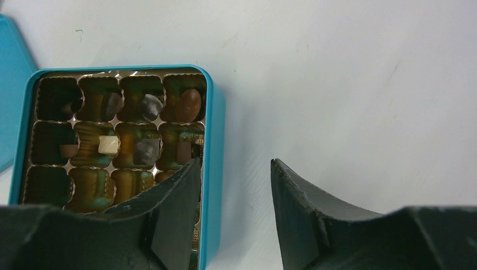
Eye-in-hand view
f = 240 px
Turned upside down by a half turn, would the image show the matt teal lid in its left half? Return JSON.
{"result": "no"}
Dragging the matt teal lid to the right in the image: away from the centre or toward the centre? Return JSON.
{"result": "toward the centre"}
